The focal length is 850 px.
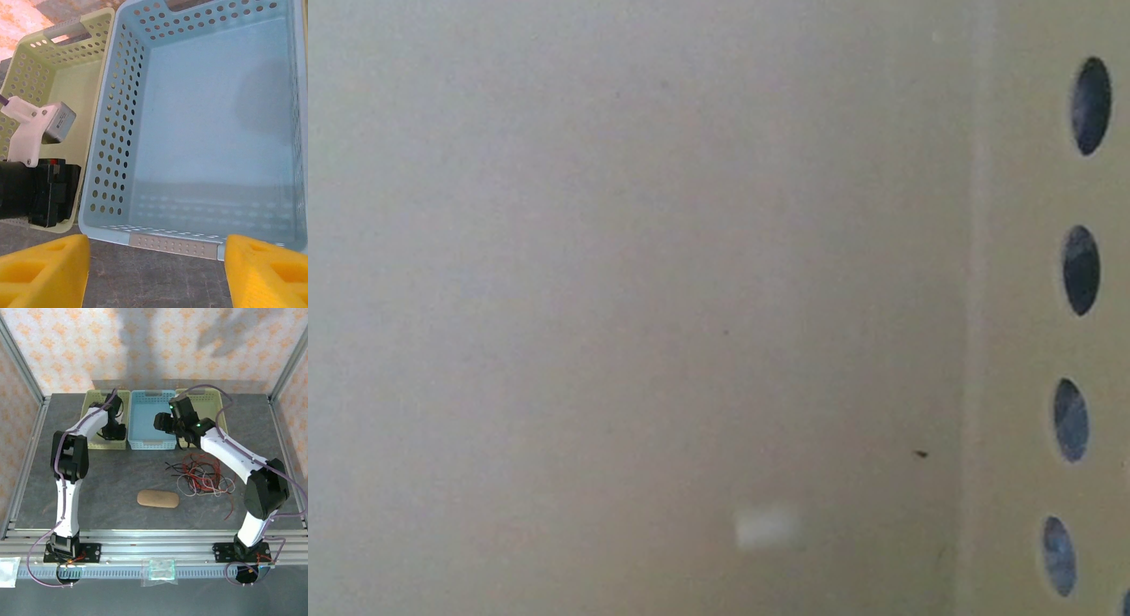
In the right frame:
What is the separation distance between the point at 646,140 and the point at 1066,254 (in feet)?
0.14

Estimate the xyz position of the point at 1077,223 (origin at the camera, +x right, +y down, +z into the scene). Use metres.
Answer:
(0.033, -0.008, 0.076)

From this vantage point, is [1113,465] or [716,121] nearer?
[1113,465]

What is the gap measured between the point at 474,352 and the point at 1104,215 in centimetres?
6.5

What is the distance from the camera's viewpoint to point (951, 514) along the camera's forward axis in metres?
0.10

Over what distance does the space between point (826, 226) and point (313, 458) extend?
0.06 meters

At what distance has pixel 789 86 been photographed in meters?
0.09

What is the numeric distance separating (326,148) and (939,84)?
2.56 inches

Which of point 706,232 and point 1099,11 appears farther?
point 706,232

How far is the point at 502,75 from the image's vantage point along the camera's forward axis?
0.303 feet

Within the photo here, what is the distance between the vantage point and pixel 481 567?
98 mm

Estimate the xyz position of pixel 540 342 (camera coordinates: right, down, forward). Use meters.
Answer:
(-0.019, 0.004, 0.094)

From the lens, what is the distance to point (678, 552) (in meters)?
0.10

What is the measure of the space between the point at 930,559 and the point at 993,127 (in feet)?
0.17

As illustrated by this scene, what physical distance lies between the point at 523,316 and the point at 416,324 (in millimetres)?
11

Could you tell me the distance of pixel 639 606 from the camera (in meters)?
0.10

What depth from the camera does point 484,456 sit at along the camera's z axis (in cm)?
9.6

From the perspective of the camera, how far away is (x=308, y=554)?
0.320 ft

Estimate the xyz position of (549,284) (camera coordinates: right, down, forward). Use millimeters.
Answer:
(-18, -2, 93)

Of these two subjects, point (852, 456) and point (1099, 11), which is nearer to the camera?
point (1099, 11)

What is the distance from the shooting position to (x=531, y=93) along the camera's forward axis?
9.3 centimetres
